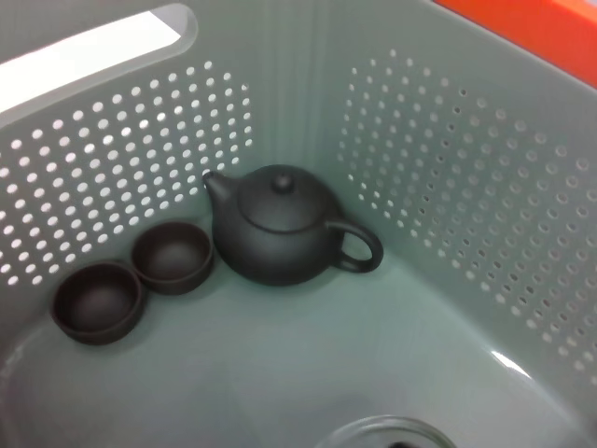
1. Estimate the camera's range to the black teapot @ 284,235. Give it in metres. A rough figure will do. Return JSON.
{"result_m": 0.33}
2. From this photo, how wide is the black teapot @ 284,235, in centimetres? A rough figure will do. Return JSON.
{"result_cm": 8}
